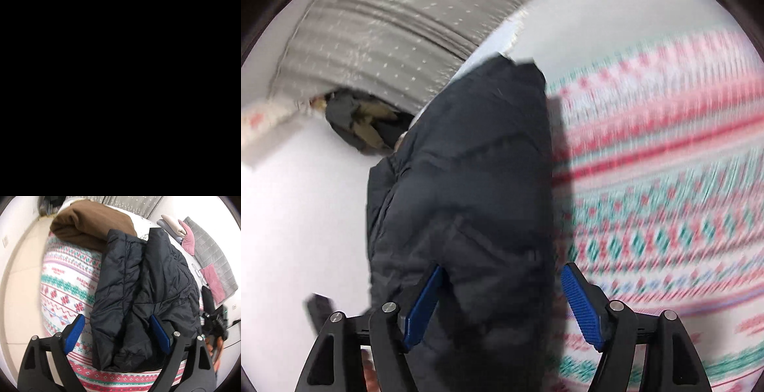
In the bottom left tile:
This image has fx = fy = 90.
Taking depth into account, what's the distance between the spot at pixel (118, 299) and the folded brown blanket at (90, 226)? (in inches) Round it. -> ~7 in
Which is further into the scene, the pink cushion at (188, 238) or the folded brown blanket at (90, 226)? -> My answer is the pink cushion.
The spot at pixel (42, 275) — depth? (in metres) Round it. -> 0.17 m from the camera.
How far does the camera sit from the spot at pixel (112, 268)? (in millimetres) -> Its depth is about 144 mm.
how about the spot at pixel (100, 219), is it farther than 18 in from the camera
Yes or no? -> no
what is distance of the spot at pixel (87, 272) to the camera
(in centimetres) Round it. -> I'd say 19 cm.
